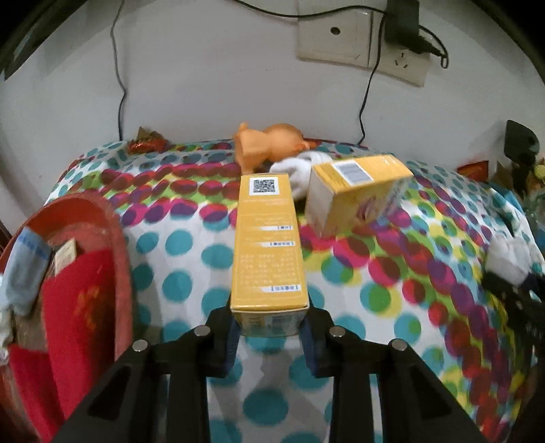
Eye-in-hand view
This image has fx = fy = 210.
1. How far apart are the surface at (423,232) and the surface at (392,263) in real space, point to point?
~6.1 centimetres.
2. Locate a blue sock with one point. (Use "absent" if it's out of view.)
absent
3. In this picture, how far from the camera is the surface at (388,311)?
~12.0 centimetres.
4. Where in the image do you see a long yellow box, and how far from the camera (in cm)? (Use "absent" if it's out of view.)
(267,245), 9.1 centimetres
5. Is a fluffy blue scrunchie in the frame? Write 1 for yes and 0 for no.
0
